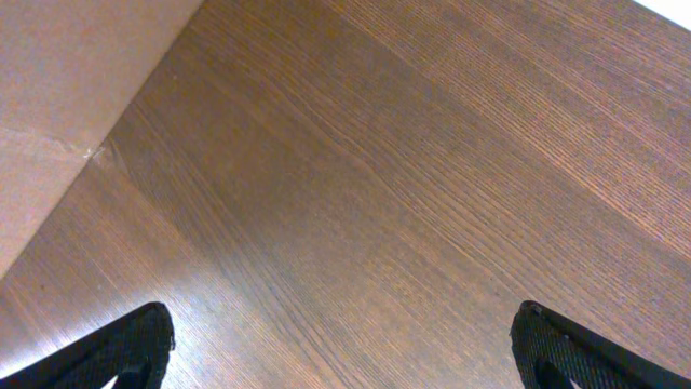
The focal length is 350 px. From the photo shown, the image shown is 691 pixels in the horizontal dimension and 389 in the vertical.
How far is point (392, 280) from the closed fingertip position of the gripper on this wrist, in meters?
0.232

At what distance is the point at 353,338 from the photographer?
323 millimetres

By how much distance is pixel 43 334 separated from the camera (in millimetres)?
406

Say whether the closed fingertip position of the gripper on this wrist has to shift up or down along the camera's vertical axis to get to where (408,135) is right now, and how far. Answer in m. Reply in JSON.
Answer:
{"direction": "up", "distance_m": 0.089}

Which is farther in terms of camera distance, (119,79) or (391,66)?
(119,79)

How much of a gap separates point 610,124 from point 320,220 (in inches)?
10.39

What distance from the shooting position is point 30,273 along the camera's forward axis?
418 millimetres

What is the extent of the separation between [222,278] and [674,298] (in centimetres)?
39.1

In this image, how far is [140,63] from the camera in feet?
1.263

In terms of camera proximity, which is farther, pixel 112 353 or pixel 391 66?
pixel 391 66

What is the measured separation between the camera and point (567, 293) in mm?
286

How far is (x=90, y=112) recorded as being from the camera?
377 mm

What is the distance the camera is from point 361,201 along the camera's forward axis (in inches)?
13.04

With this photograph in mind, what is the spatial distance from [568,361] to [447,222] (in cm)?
24.3

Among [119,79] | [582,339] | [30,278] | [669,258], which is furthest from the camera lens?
[30,278]

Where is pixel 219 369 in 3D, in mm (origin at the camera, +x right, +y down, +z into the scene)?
(-129, 175, 351)

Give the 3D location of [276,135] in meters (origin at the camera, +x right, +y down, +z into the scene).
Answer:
(-0.072, -0.061, 0.357)

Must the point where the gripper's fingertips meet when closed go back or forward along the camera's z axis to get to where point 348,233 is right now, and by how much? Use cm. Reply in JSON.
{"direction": "forward", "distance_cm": 23.6}

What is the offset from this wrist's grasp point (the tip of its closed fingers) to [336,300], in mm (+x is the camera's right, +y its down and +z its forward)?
(-9, 65, 234)

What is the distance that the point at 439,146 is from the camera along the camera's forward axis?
1.046 feet

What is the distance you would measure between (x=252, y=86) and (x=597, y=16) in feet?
1.067

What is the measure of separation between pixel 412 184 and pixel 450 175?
0.034m

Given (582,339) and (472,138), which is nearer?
(582,339)

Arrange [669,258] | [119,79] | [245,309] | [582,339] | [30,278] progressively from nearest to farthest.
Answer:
[582,339] < [669,258] < [245,309] < [119,79] < [30,278]

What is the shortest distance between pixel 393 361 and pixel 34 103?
0.413 meters

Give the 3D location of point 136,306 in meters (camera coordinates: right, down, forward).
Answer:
(-0.230, 0.121, 0.380)

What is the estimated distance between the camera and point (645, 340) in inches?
10.68
